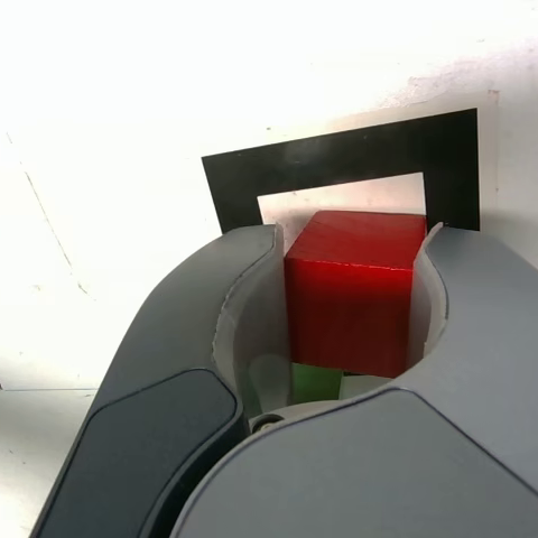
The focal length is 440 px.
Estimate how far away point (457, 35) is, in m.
0.133
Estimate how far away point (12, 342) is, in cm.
23.3
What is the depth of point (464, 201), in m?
0.155
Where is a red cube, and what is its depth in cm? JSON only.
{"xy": [349, 262], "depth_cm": 12.1}
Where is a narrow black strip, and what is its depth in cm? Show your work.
Position in the image: (436, 146)
Edge pixels: (207, 174), (478, 169)
Size in pixels = sqrt((478 - 207)**2 + (174 - 169)**2) = 271 px
Real size ~ 9.8 cm
Distance from the camera = focal length * real size / size in pixels = 440 * 9.8 / 271 = 15.9 cm
